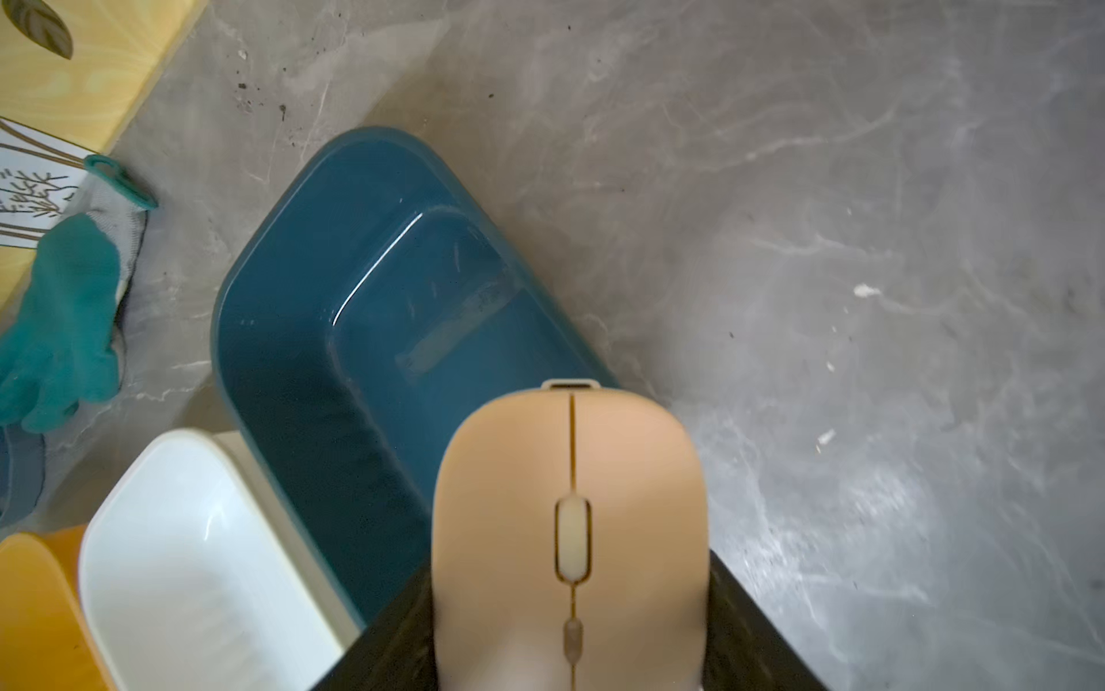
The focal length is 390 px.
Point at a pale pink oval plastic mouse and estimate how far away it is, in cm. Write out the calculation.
Position in the image: (570, 562)
Edge pixels: (433, 539), (707, 539)
Size in the image = 707 − 433 = 274 px
Actual size ≈ 5.3 cm
Distance from the camera = focal length × actual size ÷ size in the image = 390 × 5.3 ÷ 274 = 7.5 cm
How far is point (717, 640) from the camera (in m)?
0.078
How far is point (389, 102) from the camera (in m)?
0.246
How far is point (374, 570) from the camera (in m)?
0.198
